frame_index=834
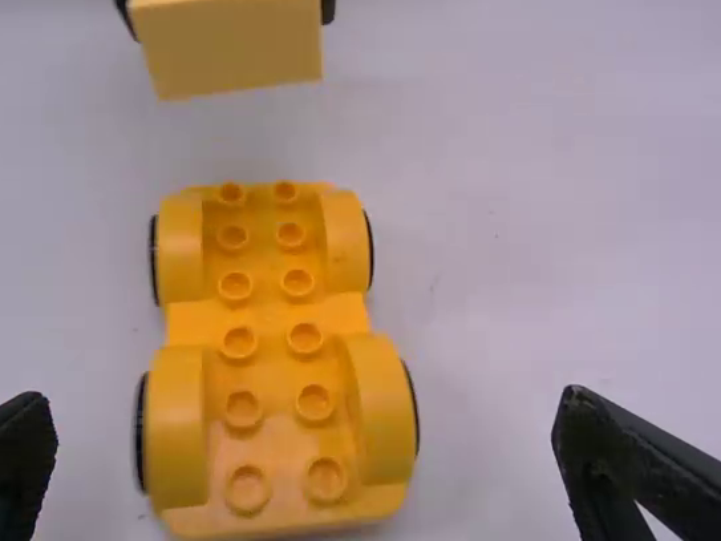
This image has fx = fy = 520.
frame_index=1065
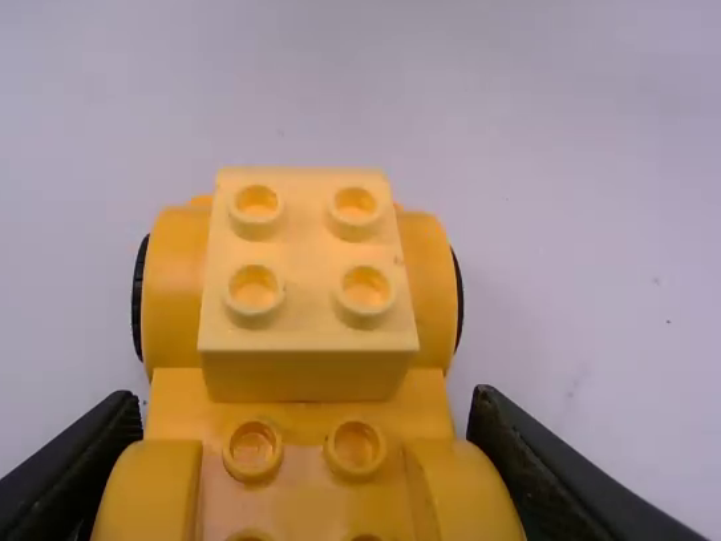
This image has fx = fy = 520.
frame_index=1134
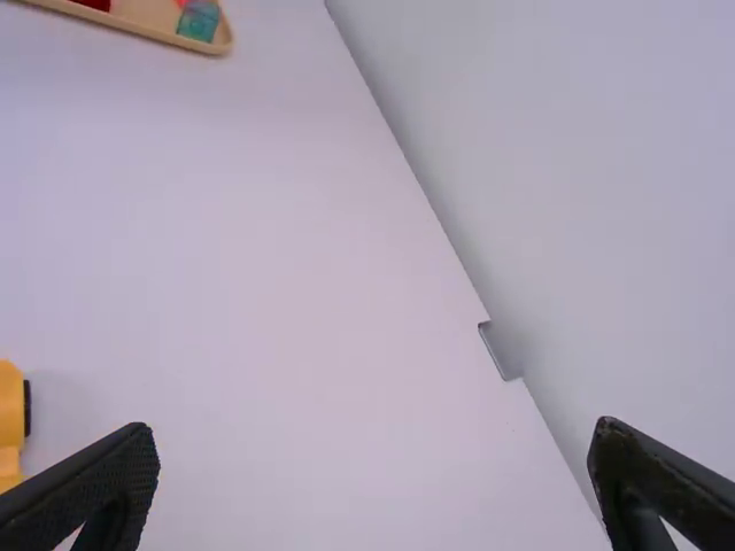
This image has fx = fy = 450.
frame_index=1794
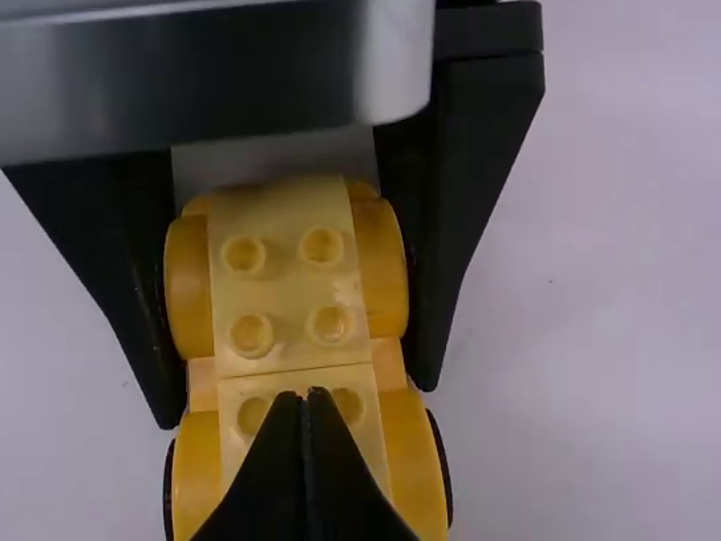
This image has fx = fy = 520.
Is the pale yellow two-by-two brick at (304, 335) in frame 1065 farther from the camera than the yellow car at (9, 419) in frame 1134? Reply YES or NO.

NO

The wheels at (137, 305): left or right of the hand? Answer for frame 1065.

left

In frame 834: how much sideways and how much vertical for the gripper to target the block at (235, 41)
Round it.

0.01 m to the left and 0.06 m up

